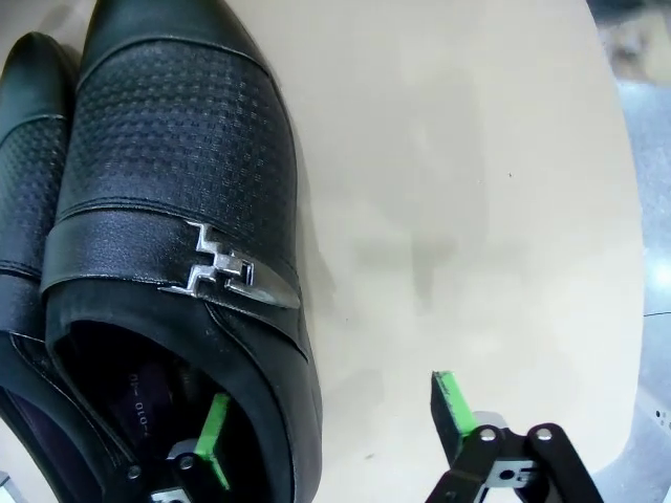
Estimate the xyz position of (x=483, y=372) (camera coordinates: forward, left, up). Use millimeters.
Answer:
(170, -76, -53)

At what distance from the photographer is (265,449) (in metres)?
0.11

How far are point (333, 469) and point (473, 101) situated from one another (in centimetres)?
21.2

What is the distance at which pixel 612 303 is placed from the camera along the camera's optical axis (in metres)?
0.14

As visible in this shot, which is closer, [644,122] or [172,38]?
[172,38]

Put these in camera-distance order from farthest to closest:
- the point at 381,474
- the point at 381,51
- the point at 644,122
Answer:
the point at 644,122 > the point at 381,474 > the point at 381,51

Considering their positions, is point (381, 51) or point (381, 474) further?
point (381, 474)

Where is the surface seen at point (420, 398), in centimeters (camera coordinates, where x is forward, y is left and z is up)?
(18.3, -4.7, -6.8)

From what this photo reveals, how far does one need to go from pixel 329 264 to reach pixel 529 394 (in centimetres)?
12.1

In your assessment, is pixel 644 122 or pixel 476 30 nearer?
pixel 476 30

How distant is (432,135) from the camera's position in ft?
0.49

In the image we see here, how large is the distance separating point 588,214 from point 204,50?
175mm

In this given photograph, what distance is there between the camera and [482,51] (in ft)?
0.44

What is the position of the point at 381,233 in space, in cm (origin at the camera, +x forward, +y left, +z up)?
(16.6, -2.3, 1.3)

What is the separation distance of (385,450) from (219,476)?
132 mm

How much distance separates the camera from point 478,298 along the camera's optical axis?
0.16 meters

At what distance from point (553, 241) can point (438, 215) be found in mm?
53

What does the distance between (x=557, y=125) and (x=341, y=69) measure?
3.77 inches

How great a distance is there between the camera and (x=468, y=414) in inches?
4.01

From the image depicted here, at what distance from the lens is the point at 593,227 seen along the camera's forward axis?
140 mm

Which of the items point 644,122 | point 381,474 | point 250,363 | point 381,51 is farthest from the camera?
point 644,122

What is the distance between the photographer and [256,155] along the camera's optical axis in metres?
0.14

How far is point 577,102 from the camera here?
5.05 inches
